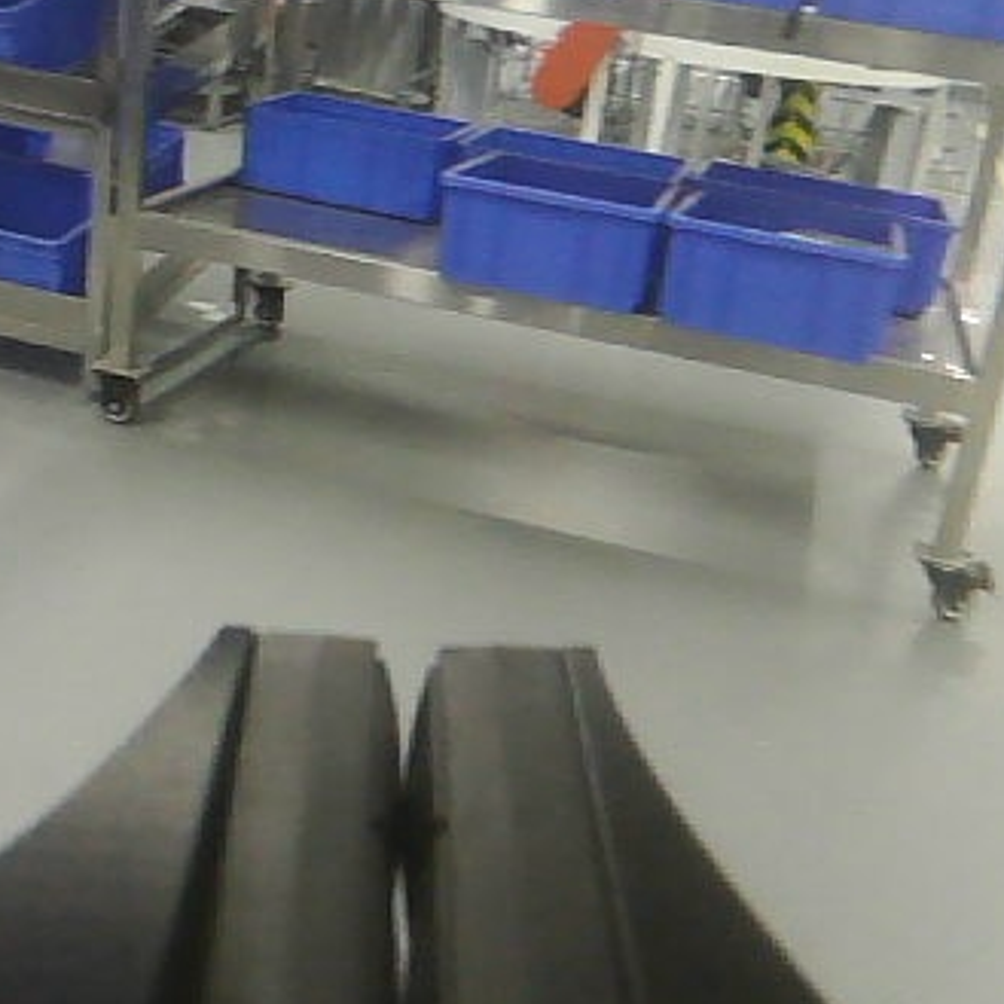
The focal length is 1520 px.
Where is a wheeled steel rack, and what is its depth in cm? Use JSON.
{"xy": [941, 370], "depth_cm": 218.2}
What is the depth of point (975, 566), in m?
2.262
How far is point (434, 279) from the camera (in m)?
2.344
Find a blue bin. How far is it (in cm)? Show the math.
Pixel: (541, 227)
Edges: (444, 212), (658, 248)
Apparent span = √((658 - 444)² + (248 - 212)²) = 217 px
Physical span ≈ 32.9 cm
Depth = focal length × physical span / apparent span = 1520 × 32.9 / 217 = 230.5 cm
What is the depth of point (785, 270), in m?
2.112
